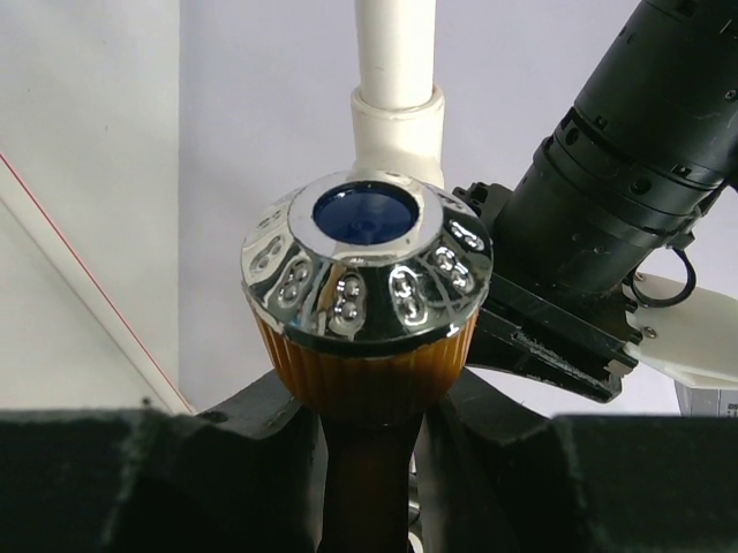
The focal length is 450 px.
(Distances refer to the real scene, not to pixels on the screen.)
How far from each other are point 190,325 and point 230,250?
0.571 feet

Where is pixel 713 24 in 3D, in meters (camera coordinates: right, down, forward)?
(0.096, -0.072, 0.127)

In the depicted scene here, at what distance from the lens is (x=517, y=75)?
27.29 inches

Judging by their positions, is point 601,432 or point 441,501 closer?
point 601,432

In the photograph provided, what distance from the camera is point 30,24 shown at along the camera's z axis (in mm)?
491

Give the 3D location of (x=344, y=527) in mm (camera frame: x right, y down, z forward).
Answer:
(-7, 55, 99)

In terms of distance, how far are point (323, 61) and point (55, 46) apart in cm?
39.4

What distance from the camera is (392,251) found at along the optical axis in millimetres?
75

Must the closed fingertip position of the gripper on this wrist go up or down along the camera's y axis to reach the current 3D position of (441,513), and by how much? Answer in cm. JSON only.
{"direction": "down", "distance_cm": 2.3}

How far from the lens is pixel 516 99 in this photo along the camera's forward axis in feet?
2.291

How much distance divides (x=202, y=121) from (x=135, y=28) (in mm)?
177

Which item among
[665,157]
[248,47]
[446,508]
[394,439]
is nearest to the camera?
[446,508]

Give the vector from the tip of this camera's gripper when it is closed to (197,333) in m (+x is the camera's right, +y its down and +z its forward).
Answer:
(-0.348, 0.090, 0.741)

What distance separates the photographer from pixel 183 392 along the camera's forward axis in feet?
2.997

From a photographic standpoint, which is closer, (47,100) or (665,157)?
(665,157)

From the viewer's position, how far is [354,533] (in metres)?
0.098

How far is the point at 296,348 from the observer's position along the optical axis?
0.072 metres

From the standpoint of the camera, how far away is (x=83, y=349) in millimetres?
564

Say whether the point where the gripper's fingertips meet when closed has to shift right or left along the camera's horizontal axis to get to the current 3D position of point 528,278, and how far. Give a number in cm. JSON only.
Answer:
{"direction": "right", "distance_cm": 6.2}

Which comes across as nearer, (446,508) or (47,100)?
(446,508)

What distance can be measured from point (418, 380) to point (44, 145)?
0.600 meters

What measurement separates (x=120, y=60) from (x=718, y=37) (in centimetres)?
73.8

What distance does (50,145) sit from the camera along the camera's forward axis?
1.695 ft

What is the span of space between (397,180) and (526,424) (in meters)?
0.051

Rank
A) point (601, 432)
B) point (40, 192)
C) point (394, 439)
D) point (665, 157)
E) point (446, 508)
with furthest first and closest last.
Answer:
1. point (40, 192)
2. point (665, 157)
3. point (394, 439)
4. point (446, 508)
5. point (601, 432)

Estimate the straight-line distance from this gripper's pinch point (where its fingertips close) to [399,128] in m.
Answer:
0.073

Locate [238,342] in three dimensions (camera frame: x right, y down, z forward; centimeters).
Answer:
(-26.7, 12.3, 88.2)
